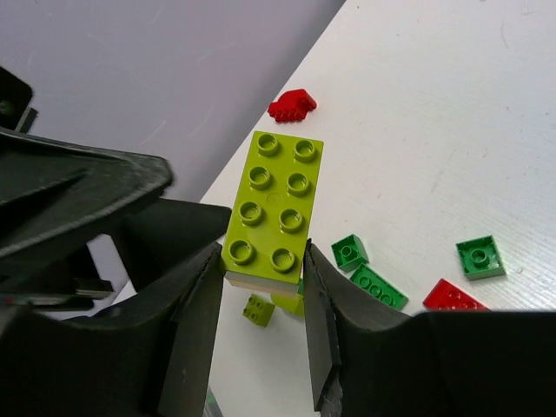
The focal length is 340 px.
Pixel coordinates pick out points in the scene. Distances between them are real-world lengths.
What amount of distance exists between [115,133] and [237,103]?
229 mm

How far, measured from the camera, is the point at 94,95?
20.79 inches

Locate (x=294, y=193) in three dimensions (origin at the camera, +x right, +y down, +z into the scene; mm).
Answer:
(7, -8, 136)

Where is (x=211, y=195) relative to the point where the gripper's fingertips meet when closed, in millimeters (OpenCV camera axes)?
(-122, -51, 507)

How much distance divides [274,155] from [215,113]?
53.9 cm

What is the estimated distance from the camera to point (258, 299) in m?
0.45

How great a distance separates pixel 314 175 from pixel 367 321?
3.32 inches

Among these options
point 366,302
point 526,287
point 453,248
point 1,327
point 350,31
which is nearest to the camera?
point 1,327

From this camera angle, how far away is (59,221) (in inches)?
4.79

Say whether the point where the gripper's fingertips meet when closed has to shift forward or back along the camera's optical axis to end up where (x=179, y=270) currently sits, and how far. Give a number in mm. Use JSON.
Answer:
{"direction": "back", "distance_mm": 40}

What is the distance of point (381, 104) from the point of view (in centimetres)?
47.7

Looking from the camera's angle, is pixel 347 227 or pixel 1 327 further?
pixel 347 227

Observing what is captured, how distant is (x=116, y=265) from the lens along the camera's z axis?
0.69m

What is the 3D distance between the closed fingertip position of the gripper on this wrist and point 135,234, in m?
0.10

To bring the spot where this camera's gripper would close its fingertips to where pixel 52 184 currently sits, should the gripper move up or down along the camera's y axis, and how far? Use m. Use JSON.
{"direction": "up", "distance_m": 0.028}

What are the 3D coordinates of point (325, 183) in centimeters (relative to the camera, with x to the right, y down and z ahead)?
(6.7, -4.2, 48.5)

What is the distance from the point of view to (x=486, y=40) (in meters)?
0.41

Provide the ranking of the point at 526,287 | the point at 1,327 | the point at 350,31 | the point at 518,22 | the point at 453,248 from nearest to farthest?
the point at 1,327 → the point at 526,287 → the point at 453,248 → the point at 518,22 → the point at 350,31

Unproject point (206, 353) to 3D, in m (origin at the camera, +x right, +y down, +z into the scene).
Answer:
(-0.023, 0.044, 0.106)

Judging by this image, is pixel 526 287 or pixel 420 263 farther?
pixel 420 263

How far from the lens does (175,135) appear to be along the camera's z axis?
2.050 feet

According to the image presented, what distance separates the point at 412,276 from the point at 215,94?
0.47 metres

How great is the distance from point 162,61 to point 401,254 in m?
0.48

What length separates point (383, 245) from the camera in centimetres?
39.3

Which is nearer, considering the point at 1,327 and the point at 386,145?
the point at 1,327

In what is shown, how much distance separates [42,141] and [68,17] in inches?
18.03

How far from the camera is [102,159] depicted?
5.22 inches
